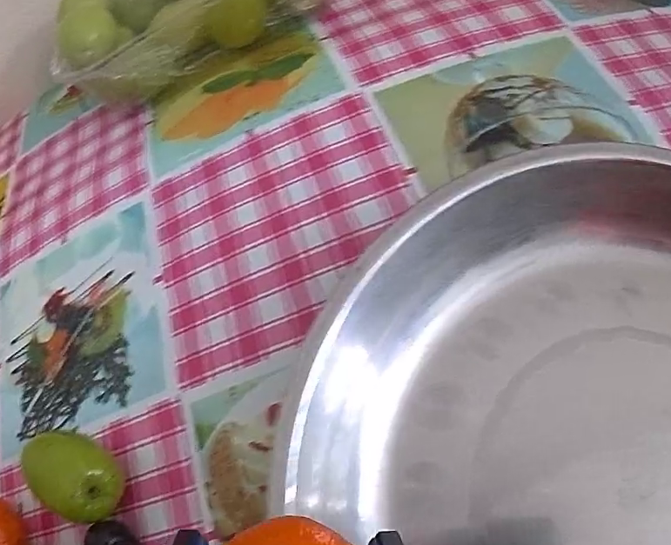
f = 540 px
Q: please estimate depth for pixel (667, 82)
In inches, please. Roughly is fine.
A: It's about 9 inches away.
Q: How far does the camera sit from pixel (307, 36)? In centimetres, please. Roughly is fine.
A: That's 31 centimetres.
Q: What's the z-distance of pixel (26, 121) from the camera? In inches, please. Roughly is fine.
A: Approximately 16 inches.
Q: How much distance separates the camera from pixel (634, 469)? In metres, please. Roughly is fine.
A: 0.15 metres from the camera.
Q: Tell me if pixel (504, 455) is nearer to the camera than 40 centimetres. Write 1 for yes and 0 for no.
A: 1
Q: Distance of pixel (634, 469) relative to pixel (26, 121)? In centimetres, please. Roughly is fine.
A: That's roughly 48 centimetres.
